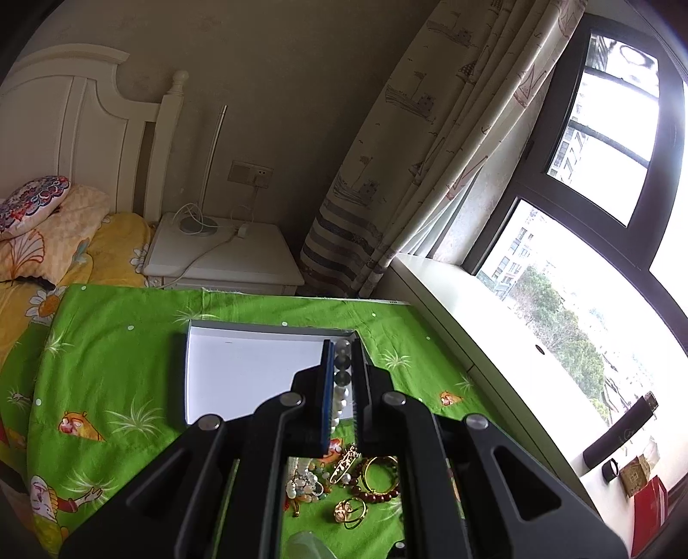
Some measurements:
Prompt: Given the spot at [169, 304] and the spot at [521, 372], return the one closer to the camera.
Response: the spot at [169, 304]

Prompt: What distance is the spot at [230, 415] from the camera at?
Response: about 28.5 cm

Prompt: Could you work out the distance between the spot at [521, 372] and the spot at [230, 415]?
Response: about 62.7 cm

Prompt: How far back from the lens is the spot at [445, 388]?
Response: about 48.4 cm

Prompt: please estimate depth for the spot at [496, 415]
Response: about 45.7 cm

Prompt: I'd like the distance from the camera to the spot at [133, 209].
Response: about 77.7 cm

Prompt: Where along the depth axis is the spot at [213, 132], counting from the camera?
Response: about 78.4 cm

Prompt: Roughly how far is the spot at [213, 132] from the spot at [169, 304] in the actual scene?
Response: about 74.5 cm

